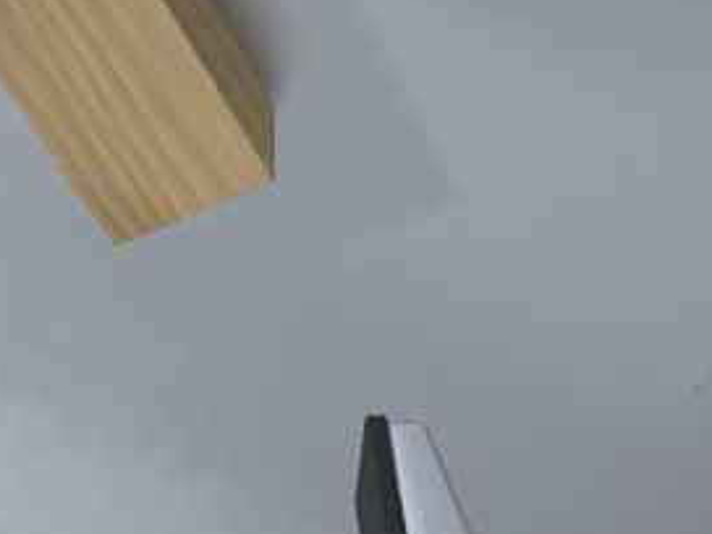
The estimated depth of point (359, 281) from the camera is 0.25 m.
In camera coordinates, point (331, 511) has a depth of 0.29 m.
The scene depth at point (19, 519) is 0.29 m.
Point (359, 281) lies at a distance from point (53, 218) of about 0.06 m.
Looking at point (53, 218) and point (692, 393), what sits nearer the lens is point (53, 218).
